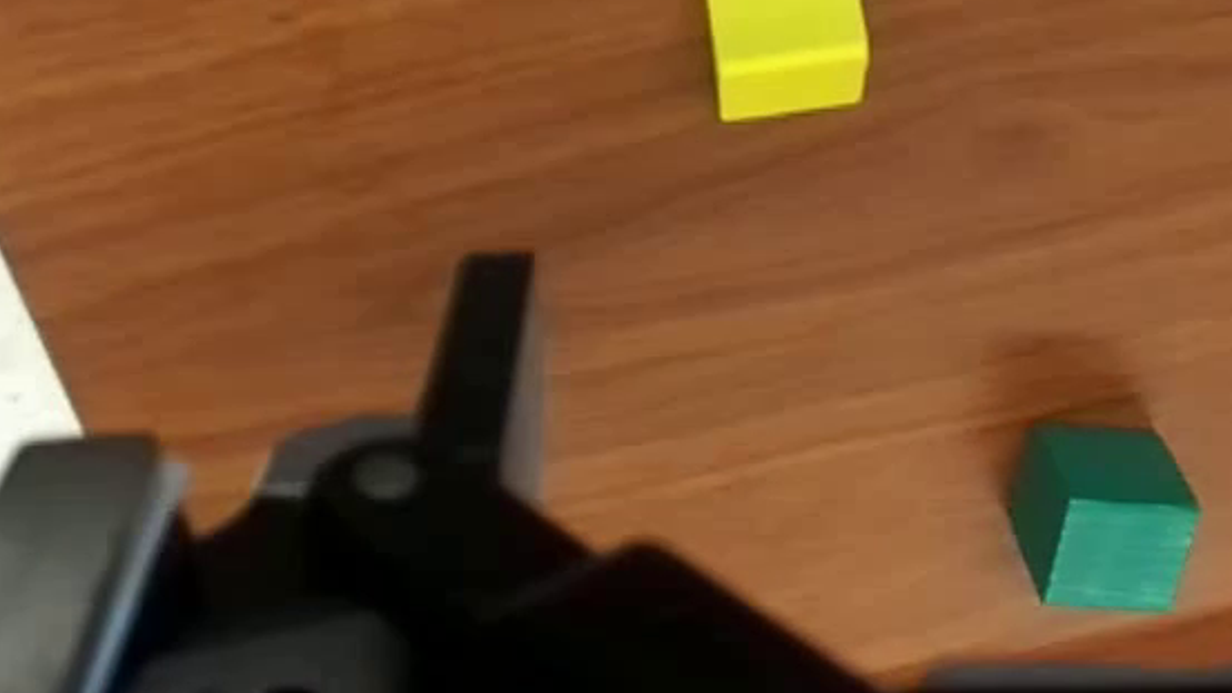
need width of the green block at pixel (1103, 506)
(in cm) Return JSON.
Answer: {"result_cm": 4.3}
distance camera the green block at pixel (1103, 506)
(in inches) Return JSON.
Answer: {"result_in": 14.8}
